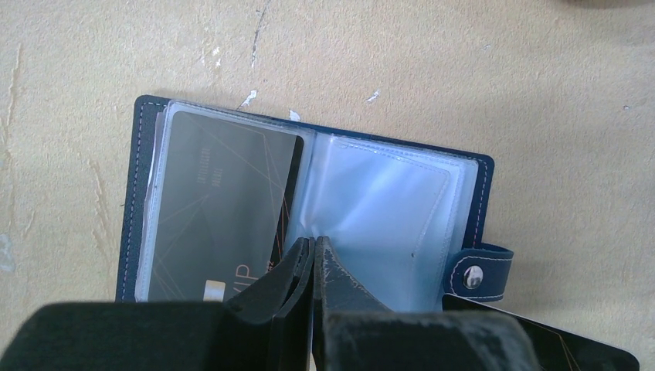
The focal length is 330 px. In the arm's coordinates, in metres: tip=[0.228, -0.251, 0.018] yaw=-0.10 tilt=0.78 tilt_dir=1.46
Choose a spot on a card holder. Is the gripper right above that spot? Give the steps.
Card holder: at (389, 195)
Where the gripper would land: (315, 241)
Error right in the picture ≈ 0.033 m
Error up in the picture ≈ 0.023 m
Picture right, in the arm's axes = (cos(yaw), sin(yaw)) = (cos(-0.10), sin(-0.10)) = (0.995, -0.100)
Picture up, in the arm's axes = (-sin(yaw), cos(yaw)) = (0.100, 0.995)
Move = error right × picture right + error up × picture up = 0.033 × (0.995, -0.100) + 0.023 × (0.100, 0.995) = (0.035, 0.020) m
Target = tip + move = (0.228, -0.251) + (0.035, 0.020) = (0.263, -0.231) m
Length of the move = √(0.035² + 0.020²) = 0.040 m
Lined up (within 0.02 m)? 0.040 ≥ 0.02, so no
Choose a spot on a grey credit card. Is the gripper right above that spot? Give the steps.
Grey credit card: at (232, 161)
Where the gripper would land: (315, 241)
Error right in the picture ≈ -0.034 m
Error up in the picture ≈ 0.037 m
Picture right, in the arm's axes = (cos(yaw), sin(yaw)) = (cos(-0.10), sin(-0.10)) = (0.995, -0.100)
Picture up, in the arm's axes = (-sin(yaw), cos(yaw)) = (0.100, 0.995)
Move = error right × picture right + error up × picture up = -0.034 × (0.995, -0.100) + 0.037 × (0.100, 0.995) = (-0.030, 0.040) m
Target = tip + move = (0.228, -0.251) + (-0.030, 0.040) = (0.198, -0.211) m
Length of the move = √((-0.030)² + 0.040²) = 0.050 m
Lined up (within 0.02 m)? 0.050 ≥ 0.02, so no
